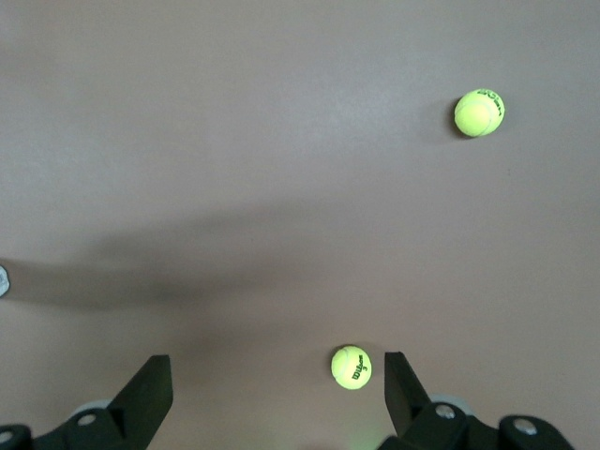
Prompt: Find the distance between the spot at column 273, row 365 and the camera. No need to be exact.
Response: 66 centimeters

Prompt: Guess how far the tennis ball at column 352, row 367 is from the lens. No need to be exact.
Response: 60 centimeters

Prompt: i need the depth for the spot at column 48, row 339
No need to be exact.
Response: 66 centimeters

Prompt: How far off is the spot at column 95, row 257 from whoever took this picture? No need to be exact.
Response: 62 centimeters

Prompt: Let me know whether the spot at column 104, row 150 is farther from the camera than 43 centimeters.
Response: yep

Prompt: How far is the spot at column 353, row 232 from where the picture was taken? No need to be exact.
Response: 61 centimeters

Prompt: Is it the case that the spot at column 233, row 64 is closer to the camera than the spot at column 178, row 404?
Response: yep

